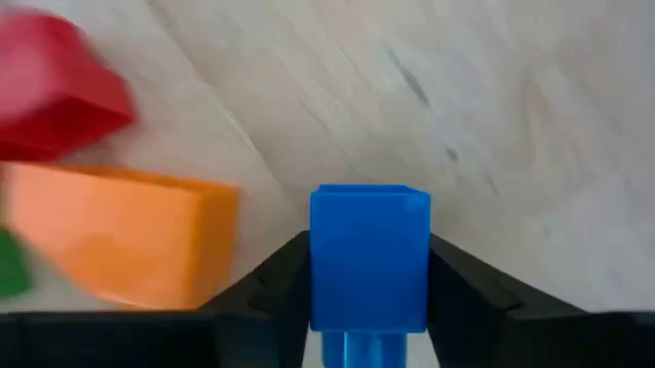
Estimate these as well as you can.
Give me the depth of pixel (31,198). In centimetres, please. Maybe 9.9 cm.
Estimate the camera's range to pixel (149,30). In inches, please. 4.9 in or so.
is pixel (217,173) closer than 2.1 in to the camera No.
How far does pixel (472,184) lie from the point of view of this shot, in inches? Roughly 4.5 in.
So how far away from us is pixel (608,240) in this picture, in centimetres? 11.1 cm or so.
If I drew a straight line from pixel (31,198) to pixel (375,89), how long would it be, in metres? Close to 0.115 m.
